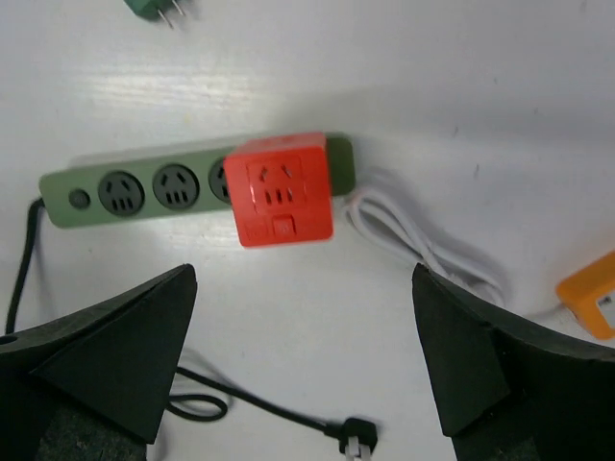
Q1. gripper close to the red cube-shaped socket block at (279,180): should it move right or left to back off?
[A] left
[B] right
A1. [B]

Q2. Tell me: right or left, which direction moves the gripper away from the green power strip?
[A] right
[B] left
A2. [A]

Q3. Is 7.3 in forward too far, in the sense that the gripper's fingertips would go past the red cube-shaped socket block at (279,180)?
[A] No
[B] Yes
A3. [B]

